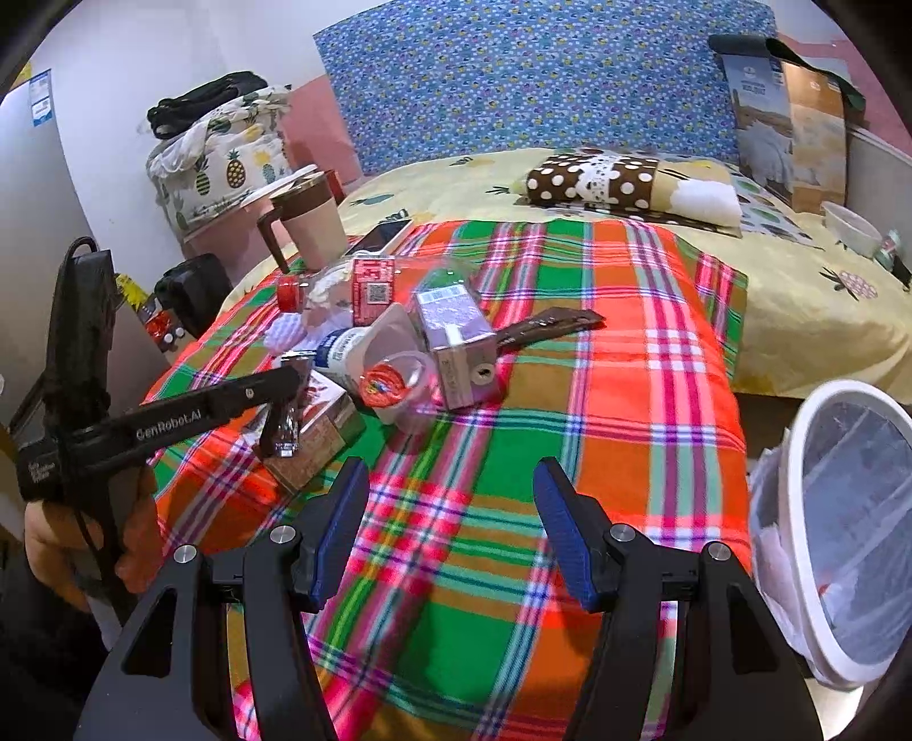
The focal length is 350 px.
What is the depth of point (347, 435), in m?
0.220
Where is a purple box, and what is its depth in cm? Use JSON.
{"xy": [460, 336], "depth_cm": 19.3}
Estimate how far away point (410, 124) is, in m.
1.164
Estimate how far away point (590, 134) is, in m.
0.993
